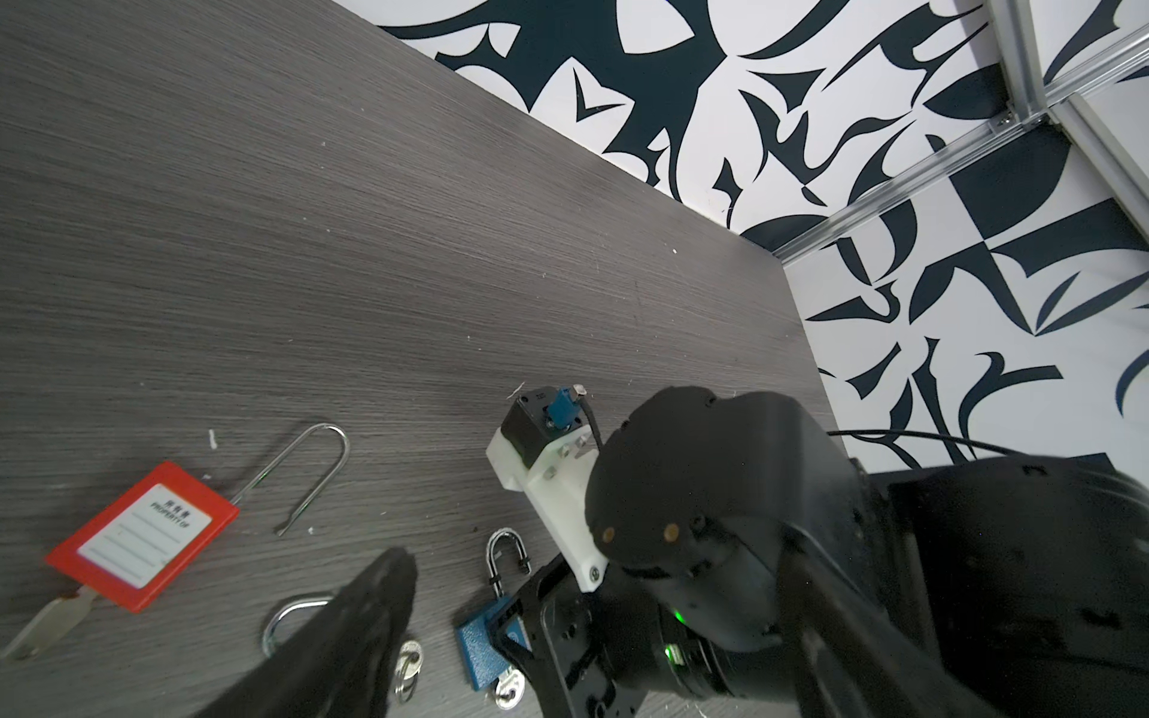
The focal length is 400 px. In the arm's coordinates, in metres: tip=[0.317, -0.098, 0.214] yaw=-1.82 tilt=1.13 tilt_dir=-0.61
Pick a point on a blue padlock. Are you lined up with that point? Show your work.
Blue padlock: at (485, 664)
Spot straight below the gripper: (373, 593)
Error right in the picture ≈ 0.070 m
Error up in the picture ≈ -0.035 m
Picture right, in the arm's axes = (cos(yaw), sin(yaw)) = (cos(-1.82), sin(-1.82)) = (-0.247, -0.969)
Picture up, in the arm's axes = (-sin(yaw), cos(yaw)) = (0.969, -0.247)
Move = error right × picture right + error up × picture up = 0.070 × (-0.247, -0.969) + (-0.035) × (0.969, -0.247) = (-0.051, -0.059) m
Goal = tip + move = (0.317, -0.098) + (-0.051, -0.059) = (0.266, -0.157) m
Length of the move = √((-0.051)² + (-0.059)²) = 0.078 m
Lined up (within 0.02 m)? 0.078 ≥ 0.02, so no
